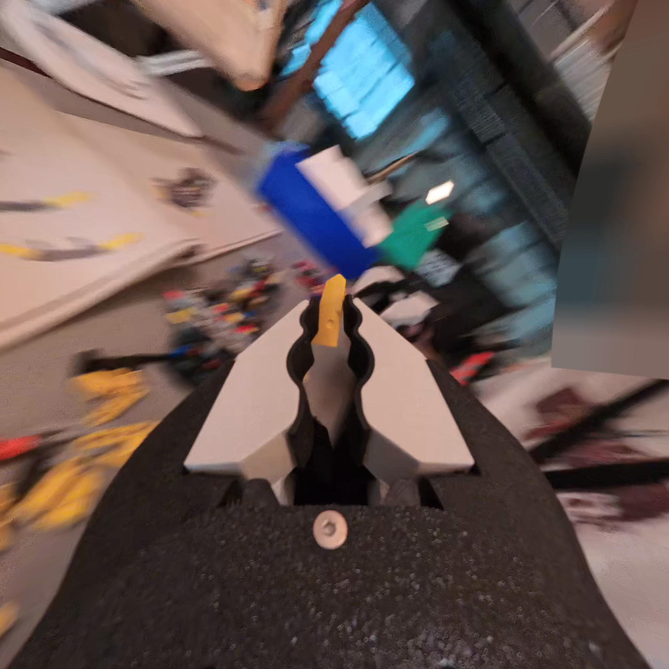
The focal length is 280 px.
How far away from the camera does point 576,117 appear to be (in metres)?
3.113

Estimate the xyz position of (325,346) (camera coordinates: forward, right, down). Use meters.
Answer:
(0.407, -0.012, 0.017)

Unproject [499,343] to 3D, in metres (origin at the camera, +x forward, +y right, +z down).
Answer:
(4.633, 2.718, 0.147)

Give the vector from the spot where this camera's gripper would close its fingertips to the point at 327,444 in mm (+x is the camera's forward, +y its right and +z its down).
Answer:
(128, -8, 124)

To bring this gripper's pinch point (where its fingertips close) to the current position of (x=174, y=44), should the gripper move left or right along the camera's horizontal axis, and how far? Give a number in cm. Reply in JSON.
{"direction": "left", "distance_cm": 197.2}

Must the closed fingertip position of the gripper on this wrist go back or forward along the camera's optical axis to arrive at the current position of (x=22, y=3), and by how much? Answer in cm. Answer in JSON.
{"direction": "forward", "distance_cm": 18.9}

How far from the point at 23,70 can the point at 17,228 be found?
0.811ft

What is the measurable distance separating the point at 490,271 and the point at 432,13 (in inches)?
147.24

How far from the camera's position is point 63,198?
0.202 meters

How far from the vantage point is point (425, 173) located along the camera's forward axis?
15.494 ft

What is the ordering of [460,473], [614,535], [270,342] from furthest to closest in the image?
[614,535]
[270,342]
[460,473]

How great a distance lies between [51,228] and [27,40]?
1.042ft

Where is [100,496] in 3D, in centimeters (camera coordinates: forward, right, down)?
(14.1, -11.8, 8.1)

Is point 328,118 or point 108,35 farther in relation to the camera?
point 328,118

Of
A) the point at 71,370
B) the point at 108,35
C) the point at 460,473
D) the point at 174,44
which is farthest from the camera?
the point at 174,44

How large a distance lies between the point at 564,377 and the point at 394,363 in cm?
28.6

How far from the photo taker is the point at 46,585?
11.4 centimetres

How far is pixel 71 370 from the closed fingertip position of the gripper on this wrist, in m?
0.158

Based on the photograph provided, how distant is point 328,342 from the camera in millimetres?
145

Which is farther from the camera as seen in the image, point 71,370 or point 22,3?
point 22,3

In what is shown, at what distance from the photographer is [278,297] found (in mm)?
391

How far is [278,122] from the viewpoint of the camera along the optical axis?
393.7 cm

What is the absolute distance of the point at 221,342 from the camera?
223 mm

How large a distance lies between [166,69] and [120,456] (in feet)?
1.919

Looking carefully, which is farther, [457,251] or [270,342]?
[457,251]

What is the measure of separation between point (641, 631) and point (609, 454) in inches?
3.87

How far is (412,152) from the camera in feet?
15.553
